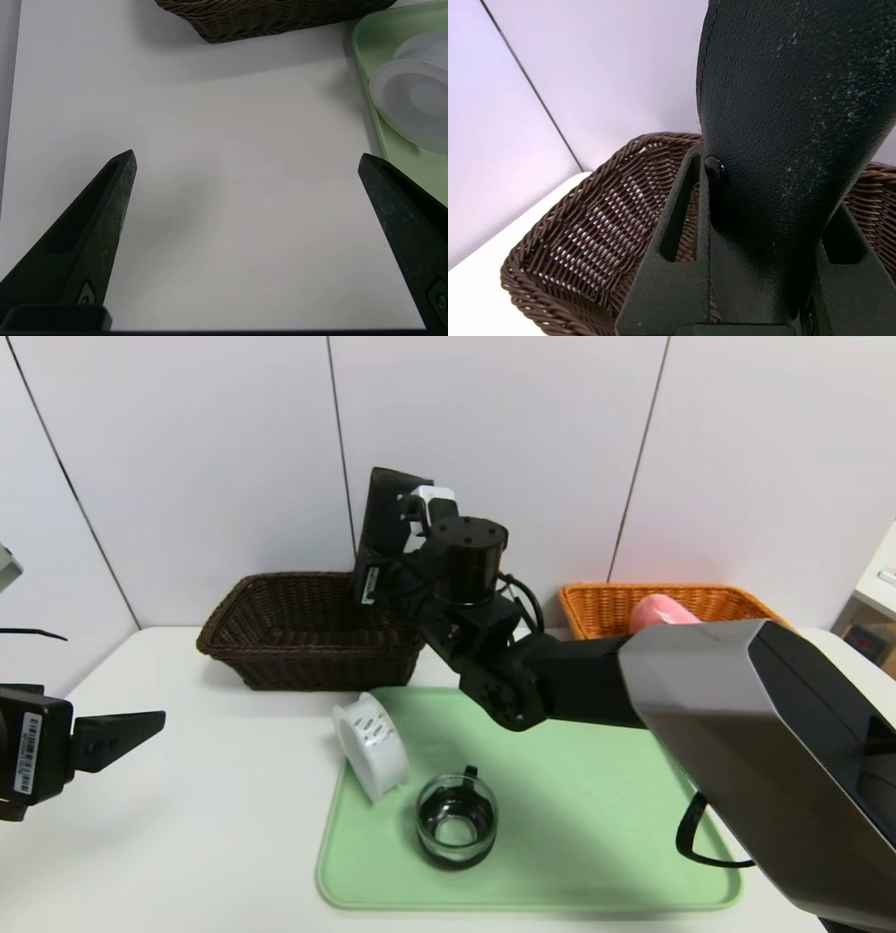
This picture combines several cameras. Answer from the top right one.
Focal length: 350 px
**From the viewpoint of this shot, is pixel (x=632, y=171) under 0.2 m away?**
No.

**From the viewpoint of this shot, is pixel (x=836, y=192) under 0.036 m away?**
No.

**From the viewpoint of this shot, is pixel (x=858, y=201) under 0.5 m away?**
Yes.

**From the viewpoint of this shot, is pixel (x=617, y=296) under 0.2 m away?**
No.

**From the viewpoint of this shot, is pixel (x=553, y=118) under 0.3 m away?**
No.

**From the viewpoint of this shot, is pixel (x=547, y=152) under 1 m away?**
Yes.

